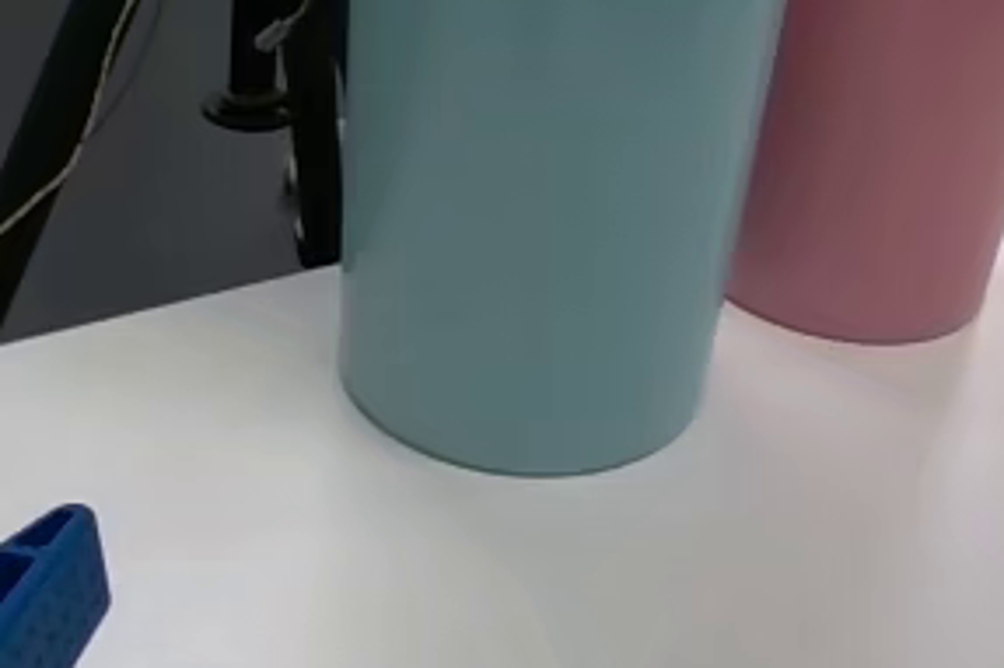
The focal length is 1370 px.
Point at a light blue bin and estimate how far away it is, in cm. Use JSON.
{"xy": [564, 124], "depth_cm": 43.4}
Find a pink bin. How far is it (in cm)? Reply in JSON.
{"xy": [911, 54], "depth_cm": 54.9}
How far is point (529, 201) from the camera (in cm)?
44.7
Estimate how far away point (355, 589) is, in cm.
43.8
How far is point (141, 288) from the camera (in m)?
2.126
